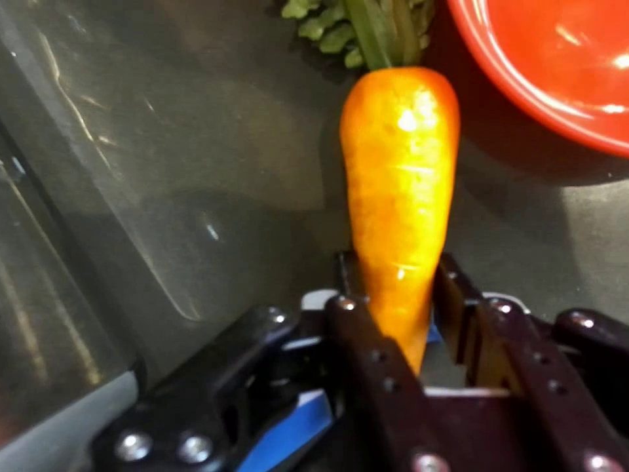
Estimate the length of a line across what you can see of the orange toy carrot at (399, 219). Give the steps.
Actual span ≈ 3.2 cm
Edges: (349, 214), (447, 224)
Span in the image = √((447 − 349)² + (224 − 214)²) = 99 px
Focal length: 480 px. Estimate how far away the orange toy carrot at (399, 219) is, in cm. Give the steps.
Distance from the camera = focal length × actual span / span in the image = 480 × 3.2 / 99 = 15.5 cm
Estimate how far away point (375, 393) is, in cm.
8.7
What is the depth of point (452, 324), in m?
0.15
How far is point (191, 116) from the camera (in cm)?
20.6
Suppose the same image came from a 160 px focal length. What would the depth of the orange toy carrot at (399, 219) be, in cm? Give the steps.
Distance from the camera = focal length × actual span / span in the image = 160 × 3.2 / 99 = 5.2 cm
